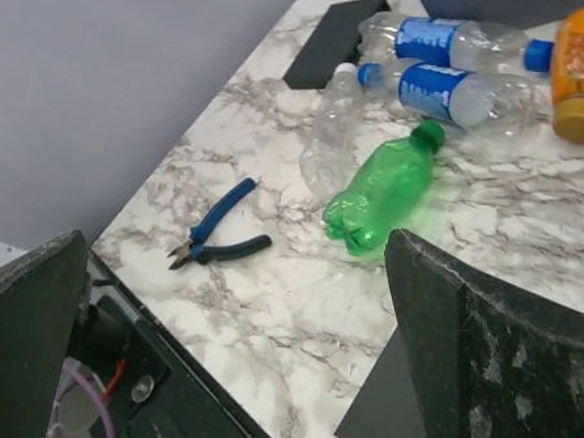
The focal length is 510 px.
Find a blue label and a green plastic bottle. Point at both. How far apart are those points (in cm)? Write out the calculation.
Blue label: pixel (425, 88), depth ~ 51.3 cm
Green plastic bottle: pixel (387, 186), depth ~ 46.4 cm
Difference in the image plane ~ 11.0 cm
Depth difference = 51.3 - 46.4 = 4.9 cm
Distance = sqrt(difference in the image plane**2 + depth difference**2) = sqrt(11.0**2 + 4.9**2) = 12.0 cm
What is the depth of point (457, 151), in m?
0.51
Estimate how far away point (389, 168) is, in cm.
47.5
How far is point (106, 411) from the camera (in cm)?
56.3
